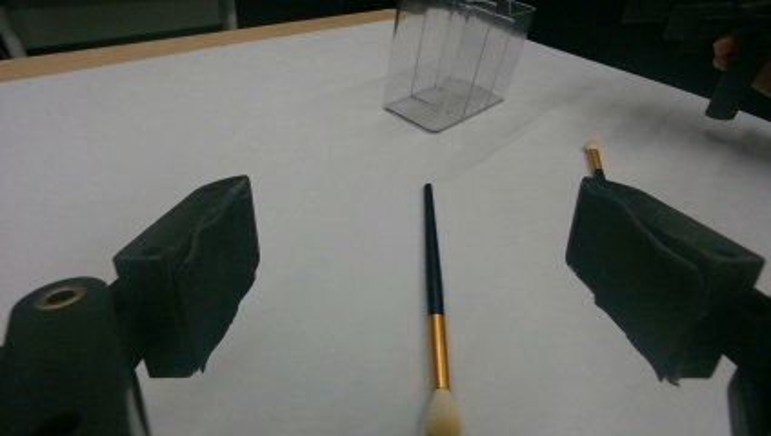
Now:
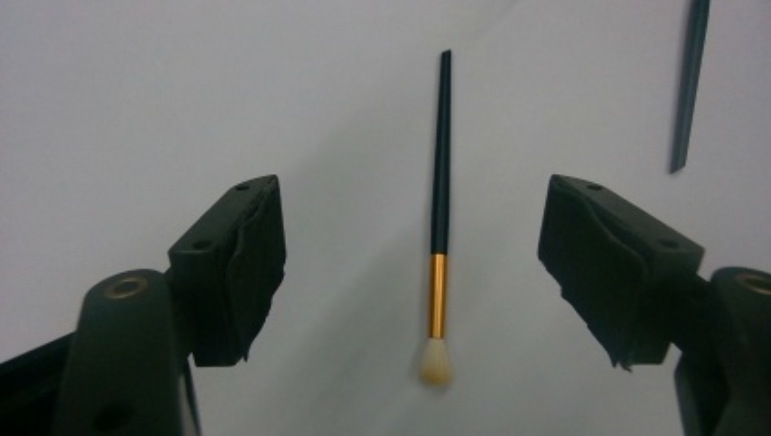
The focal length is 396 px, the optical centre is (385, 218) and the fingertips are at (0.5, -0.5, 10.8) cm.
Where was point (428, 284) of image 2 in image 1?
[428, 341]
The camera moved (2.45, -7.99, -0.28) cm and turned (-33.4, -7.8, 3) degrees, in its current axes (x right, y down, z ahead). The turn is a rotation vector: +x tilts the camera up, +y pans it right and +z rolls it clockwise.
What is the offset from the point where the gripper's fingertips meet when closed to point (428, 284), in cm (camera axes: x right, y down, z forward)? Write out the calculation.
In image 1: (428, 341)
Lens distortion: small
Without the rotation = (428, 341) rotated by (33.4, 7.8, -3) degrees = (485, 99)
Disparity in y = 99 - 284 = -185 px
Pixels from centre = 99 - 218 = -119 px
Depth = (focal length × move down - pixels from centre × move ahead) / disparity = (396 × (-7.99) - (-119) × (-0.28)) / (-185) = (-3164.04 - 33.32) / (-185) = -3197.36 / (-185) = 17.3 cm
Right of the camera = (x - centre x) × depth / focal length = (428 - 385) × 17.3 / 396 = 1.9 cm
Down from the camera = (y - centre y) × depth / focal length = (284 - 218) × 17.3 / 396 = 2.9 cm
Offset = (right, down, depth) - fingertips = (1.9, 2.9, 17.3) - (0.5, -0.5, 10.8) = (1.4, 3.4, 6.5) cm
Would the fingertips close on that exact spot? no
